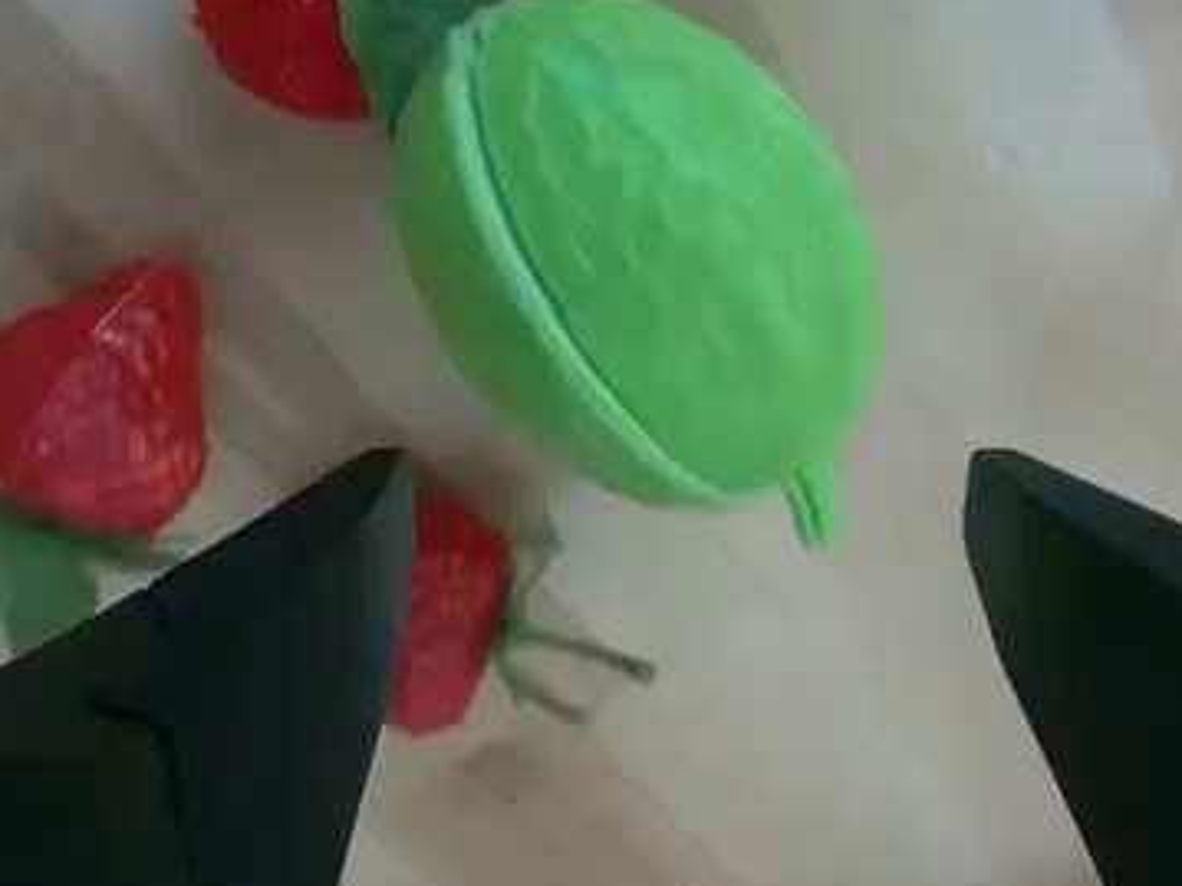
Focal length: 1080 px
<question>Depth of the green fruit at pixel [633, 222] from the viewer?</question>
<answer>11.0 cm</answer>
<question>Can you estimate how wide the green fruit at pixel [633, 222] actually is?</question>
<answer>5.7 cm</answer>
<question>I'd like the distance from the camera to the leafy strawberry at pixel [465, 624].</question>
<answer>14.6 cm</answer>
